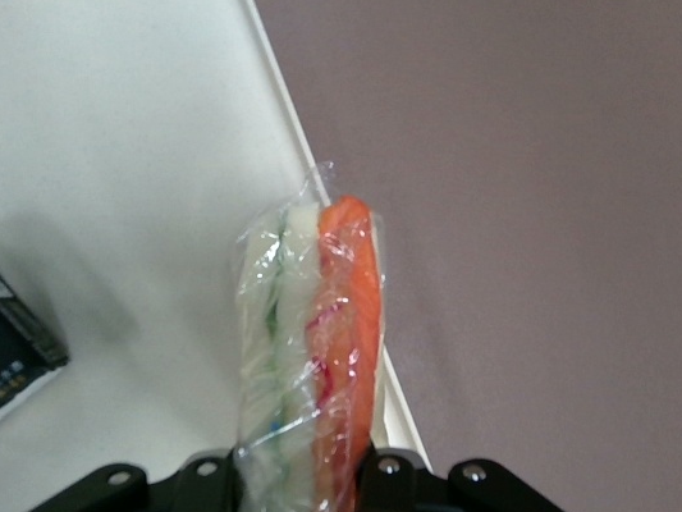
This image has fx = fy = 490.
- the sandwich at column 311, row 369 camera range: 120 millimetres
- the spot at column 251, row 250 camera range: 139 millimetres
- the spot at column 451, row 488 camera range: 97 millimetres
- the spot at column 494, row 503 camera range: 89 millimetres
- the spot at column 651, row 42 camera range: 280 millimetres
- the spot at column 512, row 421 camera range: 255 millimetres
